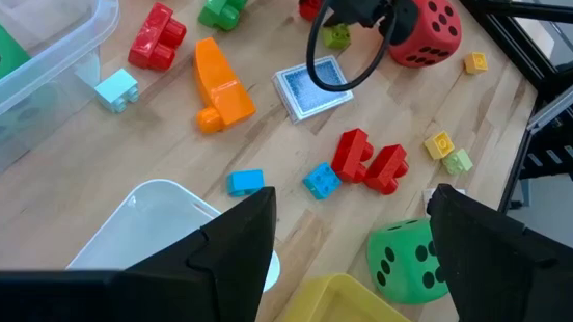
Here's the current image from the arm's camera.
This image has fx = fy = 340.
Operator: How far does the TCP still need to travel forward to reach the level of the small red block near (388, 167)? Reply in plain English.
Robot: The axial distance from the jaws to the small red block near (388, 167) is 29.7 centimetres.
Operator: How far away from the fingertips is the small green die near (335, 34)? Reply in plain English.
Robot: The distance from the fingertips to the small green die near (335, 34) is 38.7 centimetres.
Operator: Is the small red block near (388, 167) left or right of the gripper, and by how much? Reply in plain English.
Robot: The lateral shift required before the jaws line up with the small red block near (388, 167) is 7.5 centimetres right.
